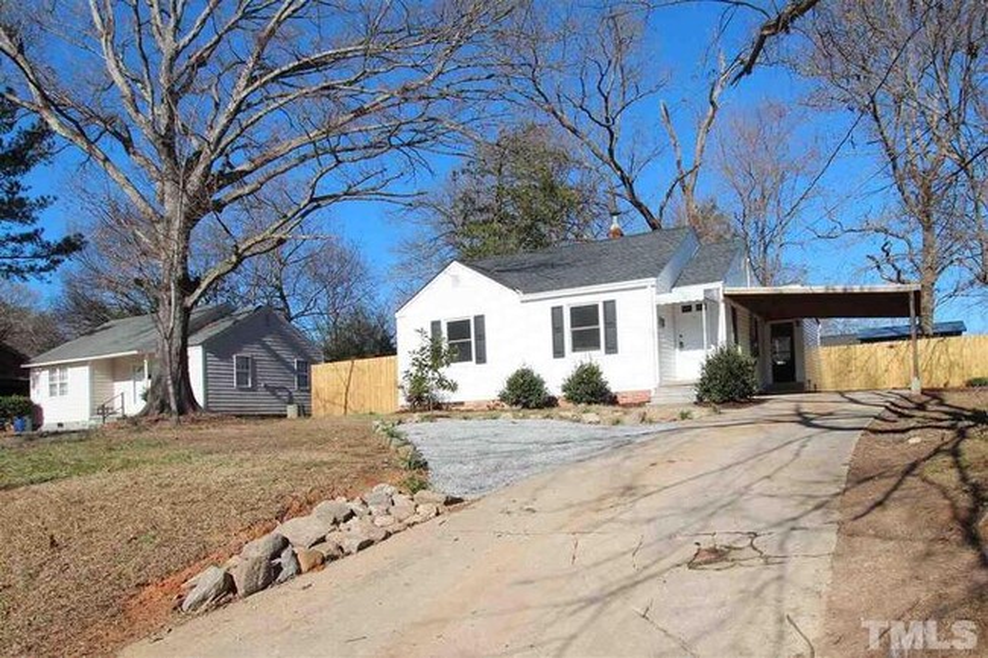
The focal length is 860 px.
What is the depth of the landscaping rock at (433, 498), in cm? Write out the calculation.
Opposite edges: (413, 495), (449, 498)
True span ≈ 36.8 cm
Span in pixels = √((449 - 413)² + (498 - 495)²) = 36 px
Depth = focal length · true span / span in pixels = 860 · 36.8 / 36 = 879.1 cm
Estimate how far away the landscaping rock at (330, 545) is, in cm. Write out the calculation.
Opposite edges: (322, 555), (342, 538)
True span ≈ 22.7 cm
Span in pixels = √((342 - 322)² + (555 - 538)²) = 26 px
Depth = focal length · true span / span in pixels = 860 · 22.7 / 26 = 750.8 cm
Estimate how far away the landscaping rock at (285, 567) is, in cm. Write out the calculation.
Opposite edges: (287, 546), (287, 580)
True span ≈ 27.8 cm
Span in pixels = 580 - 546 = 34 px
Depth = focal length · true span / span in pixels = 860 · 27.8 / 34 = 703.2 cm
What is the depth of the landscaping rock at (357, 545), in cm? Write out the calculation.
Opposite edges: (344, 551), (372, 538)
True span ≈ 27.2 cm
Span in pixels = √((372 - 344)² + (551 - 538)²) = 31 px
Depth = focal length · true span / span in pixels = 860 · 27.2 / 31 = 754.6 cm
